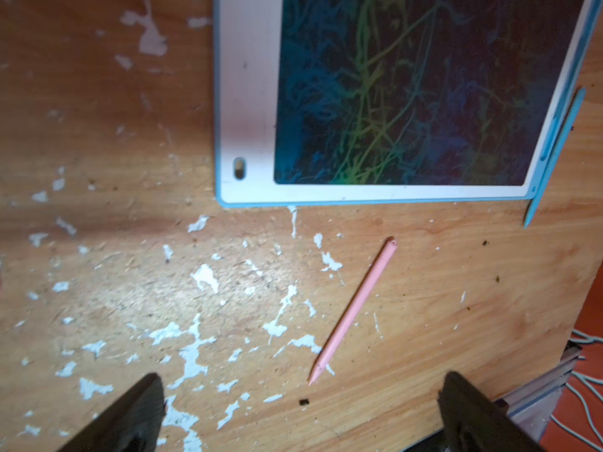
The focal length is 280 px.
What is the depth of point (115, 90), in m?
0.110
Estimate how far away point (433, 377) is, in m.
0.293
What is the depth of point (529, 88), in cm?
20.7
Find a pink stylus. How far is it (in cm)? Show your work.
Position in the image: (389, 249)
Opposite edges: (309, 385), (394, 239)
Apparent size = √((394 - 309)² + (385 - 239)²) = 169 px
Actual size ≈ 12.1 cm
Distance from the camera = focal length × actual size / apparent size = 280 × 12.1 / 169 = 20.0 cm
